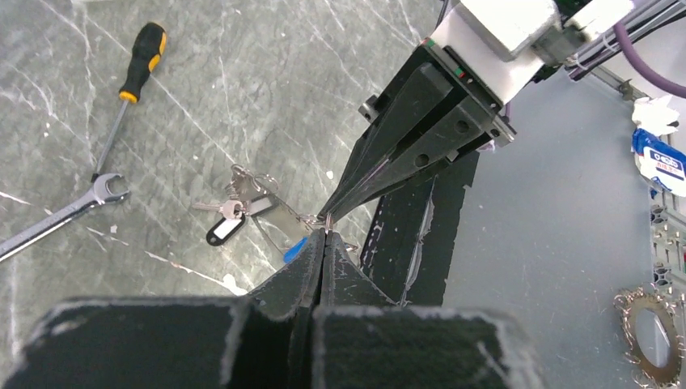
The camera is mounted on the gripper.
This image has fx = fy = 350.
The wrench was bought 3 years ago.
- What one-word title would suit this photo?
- Robotics
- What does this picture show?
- Black robot grippers are handling a bunch of keys over a grey marble-patterned surface, with a screwdriver and a wrench lying nearby.
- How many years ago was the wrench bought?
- The wrench was bought 3 years ago.
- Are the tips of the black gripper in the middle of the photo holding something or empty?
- They are holding part of a bunch of keys.
- The black tag at x=222, y=229: less than 240 mm from camera? True or false?
- false
